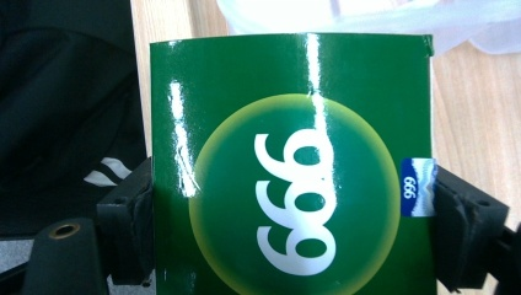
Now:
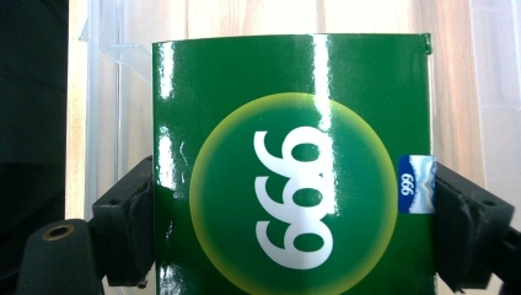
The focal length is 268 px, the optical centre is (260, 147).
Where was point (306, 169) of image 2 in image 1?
moved
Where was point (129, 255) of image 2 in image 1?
on the gripper
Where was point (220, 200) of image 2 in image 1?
moved
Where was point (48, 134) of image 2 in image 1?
[114, 19]
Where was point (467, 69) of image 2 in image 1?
out of view
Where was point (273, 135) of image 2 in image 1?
moved
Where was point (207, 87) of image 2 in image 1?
moved
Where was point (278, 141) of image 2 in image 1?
moved
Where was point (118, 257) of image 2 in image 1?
on the gripper
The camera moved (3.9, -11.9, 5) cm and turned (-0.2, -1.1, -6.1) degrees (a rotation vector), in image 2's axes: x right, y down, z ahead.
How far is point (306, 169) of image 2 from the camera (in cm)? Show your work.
Match in image 1: it moved, so can't triangulate
Depth ≈ 6.5 cm
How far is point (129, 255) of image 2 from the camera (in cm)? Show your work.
Match in image 1: it moves with the camera, so can't triangulate
Depth ≈ 6.5 cm
